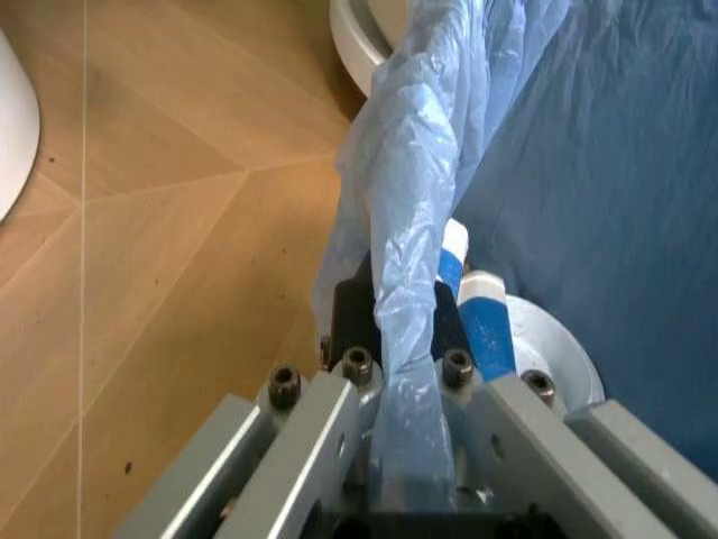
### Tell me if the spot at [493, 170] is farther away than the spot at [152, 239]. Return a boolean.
false

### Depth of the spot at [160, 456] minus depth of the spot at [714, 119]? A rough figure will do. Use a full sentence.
How much farther the spot at [160, 456] is than the spot at [714, 119] from the camera: 0.20 metres.

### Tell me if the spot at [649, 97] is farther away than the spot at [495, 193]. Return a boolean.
false

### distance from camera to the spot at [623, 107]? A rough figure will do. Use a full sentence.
Along the camera's viewing axis, the spot at [623, 107] is 0.18 metres out.

